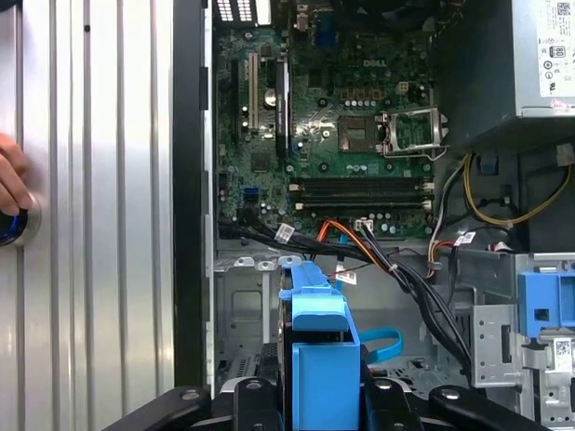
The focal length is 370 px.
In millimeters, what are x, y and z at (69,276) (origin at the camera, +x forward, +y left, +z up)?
(428, 255, -71)

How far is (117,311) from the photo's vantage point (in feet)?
1.401

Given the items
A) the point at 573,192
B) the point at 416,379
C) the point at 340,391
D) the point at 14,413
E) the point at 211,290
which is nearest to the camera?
the point at 340,391

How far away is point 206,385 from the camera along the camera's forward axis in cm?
25.7

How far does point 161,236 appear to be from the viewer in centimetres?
43.2

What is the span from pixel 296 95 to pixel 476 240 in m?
0.256

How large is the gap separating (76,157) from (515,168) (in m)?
0.519

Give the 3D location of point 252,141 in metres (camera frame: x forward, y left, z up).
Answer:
(0.418, 0.039, 0.084)

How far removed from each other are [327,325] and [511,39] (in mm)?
294

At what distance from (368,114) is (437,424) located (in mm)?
366

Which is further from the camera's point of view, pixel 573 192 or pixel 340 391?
pixel 573 192

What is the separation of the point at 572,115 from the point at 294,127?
10.00 inches

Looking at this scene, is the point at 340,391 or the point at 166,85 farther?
the point at 166,85

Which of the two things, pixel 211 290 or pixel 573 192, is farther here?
pixel 573 192

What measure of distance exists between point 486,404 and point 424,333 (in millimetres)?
283

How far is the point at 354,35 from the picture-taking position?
42.2 centimetres

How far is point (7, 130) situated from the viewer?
435mm

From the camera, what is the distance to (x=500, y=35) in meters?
0.300

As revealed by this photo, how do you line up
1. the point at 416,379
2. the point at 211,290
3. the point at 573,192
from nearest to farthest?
the point at 211,290
the point at 573,192
the point at 416,379

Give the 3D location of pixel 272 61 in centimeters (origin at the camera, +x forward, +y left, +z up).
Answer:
(41.5, 1.7, 17.3)

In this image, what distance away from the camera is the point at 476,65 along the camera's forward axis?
337mm

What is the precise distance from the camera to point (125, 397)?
42.5 cm

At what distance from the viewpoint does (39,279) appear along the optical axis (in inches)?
16.78
